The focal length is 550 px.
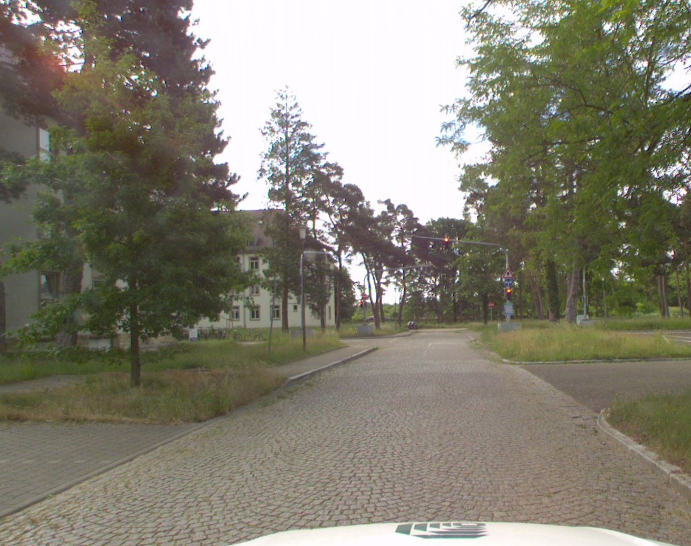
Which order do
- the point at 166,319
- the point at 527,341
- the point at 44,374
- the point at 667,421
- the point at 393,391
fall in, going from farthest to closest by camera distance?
the point at 527,341 → the point at 44,374 → the point at 166,319 → the point at 393,391 → the point at 667,421

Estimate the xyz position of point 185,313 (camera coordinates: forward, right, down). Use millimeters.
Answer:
(13116, -3437, 945)

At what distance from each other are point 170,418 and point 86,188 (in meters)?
4.39

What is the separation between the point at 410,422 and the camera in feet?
26.0

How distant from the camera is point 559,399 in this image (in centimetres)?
988

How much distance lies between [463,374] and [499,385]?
8.32 ft

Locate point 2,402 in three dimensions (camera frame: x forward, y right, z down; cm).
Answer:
(1107, -609, 239)

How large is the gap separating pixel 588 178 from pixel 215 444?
261 inches

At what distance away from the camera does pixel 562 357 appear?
57.8ft

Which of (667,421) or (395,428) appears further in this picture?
(395,428)

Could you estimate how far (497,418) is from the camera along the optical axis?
318 inches

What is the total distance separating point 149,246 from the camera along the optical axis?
1249 cm

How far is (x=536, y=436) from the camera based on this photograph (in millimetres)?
6714

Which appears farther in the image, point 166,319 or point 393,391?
point 166,319

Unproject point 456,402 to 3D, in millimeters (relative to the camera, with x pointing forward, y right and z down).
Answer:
(9691, 2071, 2329)

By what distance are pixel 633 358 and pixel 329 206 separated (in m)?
48.9

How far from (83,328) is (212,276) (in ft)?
11.2

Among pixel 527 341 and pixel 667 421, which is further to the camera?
pixel 527 341

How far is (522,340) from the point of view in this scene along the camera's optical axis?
1962 cm

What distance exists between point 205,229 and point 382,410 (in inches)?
245

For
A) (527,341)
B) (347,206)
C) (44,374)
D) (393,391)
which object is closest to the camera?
(393,391)

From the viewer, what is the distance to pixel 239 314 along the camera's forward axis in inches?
3238

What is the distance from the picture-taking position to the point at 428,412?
8.72 m
